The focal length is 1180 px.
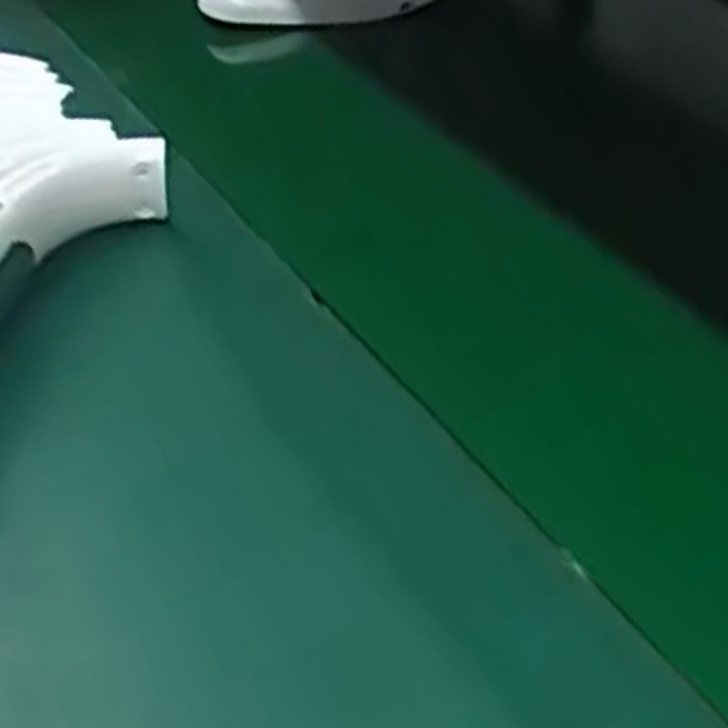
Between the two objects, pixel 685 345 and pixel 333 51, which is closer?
pixel 685 345

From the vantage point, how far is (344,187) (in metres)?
0.967

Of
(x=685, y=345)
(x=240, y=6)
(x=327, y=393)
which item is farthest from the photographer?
(x=240, y=6)

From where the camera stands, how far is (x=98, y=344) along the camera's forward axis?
0.516 meters

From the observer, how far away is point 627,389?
604mm

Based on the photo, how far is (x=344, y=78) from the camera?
0.850 meters

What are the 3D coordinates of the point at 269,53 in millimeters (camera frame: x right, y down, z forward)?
(-64, -212, 812)

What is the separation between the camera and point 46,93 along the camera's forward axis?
0.615 metres

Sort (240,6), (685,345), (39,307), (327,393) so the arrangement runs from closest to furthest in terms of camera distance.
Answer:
(327,393)
(39,307)
(685,345)
(240,6)

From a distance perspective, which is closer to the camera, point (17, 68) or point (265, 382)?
point (265, 382)

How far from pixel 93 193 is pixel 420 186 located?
47.0 centimetres

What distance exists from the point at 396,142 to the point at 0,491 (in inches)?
21.62

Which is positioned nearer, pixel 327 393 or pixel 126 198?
pixel 327 393

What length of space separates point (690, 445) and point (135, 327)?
294 millimetres

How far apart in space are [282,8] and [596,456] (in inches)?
14.79

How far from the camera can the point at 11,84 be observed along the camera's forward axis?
618mm

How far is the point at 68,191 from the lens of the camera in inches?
21.04

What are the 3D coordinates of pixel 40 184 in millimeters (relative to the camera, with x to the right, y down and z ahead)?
(-138, -78, 524)

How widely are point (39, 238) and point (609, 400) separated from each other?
287mm

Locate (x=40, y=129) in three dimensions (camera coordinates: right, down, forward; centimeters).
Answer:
(-15.1, -11.1, 57.4)

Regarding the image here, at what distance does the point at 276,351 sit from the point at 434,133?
46.1 cm

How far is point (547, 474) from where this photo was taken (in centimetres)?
61.8

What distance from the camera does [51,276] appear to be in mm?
552
